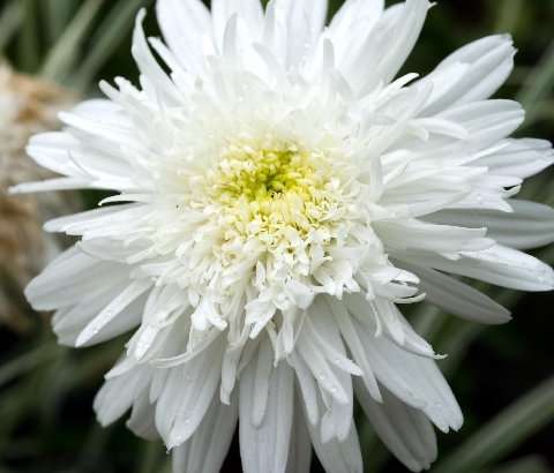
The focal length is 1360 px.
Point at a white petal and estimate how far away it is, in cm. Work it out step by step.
Location: (412, 380)
Edges: (354, 322), (461, 423)
Apparent size = √((461 - 354)² + (423 - 322)²) = 147 px
True size ≈ 2.6 cm
Distance from the camera = focal length · true size / apparent size = 1360 · 2.6 / 147 = 24.1 cm
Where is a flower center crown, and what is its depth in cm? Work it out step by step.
Location: (275, 189)
Edges: (207, 182), (342, 196)
Apparent size = √((342 - 207)² + (196 - 182)²) = 136 px
True size ≈ 2.5 cm
Distance from the camera = focal length · true size / apparent size = 1360 · 2.5 / 136 = 25.0 cm
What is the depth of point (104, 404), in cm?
26.0
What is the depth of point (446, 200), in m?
0.230
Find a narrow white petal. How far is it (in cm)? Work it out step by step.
Location: (459, 298)
Edges: (406, 267), (508, 321)
Apparent size = √((508 - 406)² + (321 - 267)²) = 115 px
True size ≈ 2.1 cm
Distance from the camera = focal length · true size / apparent size = 1360 · 2.1 / 115 = 24.8 cm
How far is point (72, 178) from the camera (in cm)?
25.7
